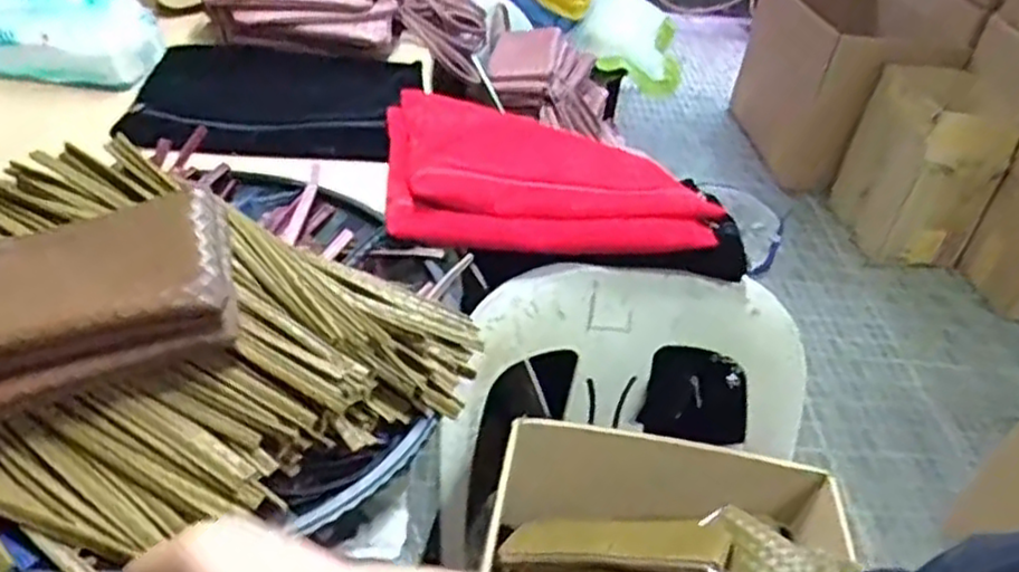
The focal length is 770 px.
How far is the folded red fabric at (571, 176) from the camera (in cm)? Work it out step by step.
Opposite edges: (388, 159), (718, 239)
True size ≈ 36.2 cm
Size in the image = sqrt((718 - 388)^2 + (239 - 159)^2) = 340 px
Distance = focal length * true size / size in the image = 770 * 36.2 / 340 = 82.0 cm
